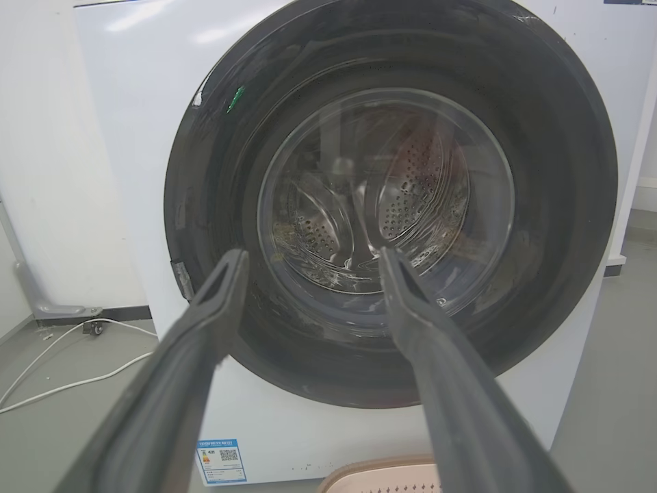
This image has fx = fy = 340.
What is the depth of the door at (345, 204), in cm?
36.3
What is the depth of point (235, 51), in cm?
30.5
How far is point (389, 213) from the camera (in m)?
0.46
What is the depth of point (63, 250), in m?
1.00
